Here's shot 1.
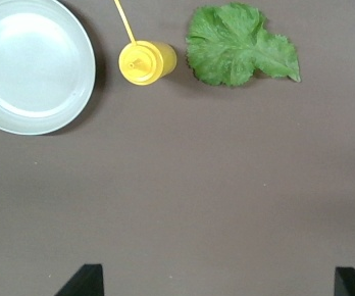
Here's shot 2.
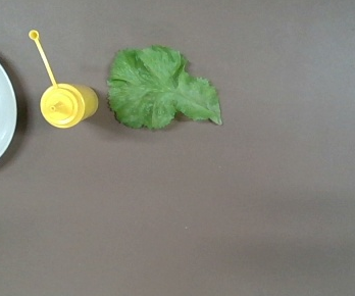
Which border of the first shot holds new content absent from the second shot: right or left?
left
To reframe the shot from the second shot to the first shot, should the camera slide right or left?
left
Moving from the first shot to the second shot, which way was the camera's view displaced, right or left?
right
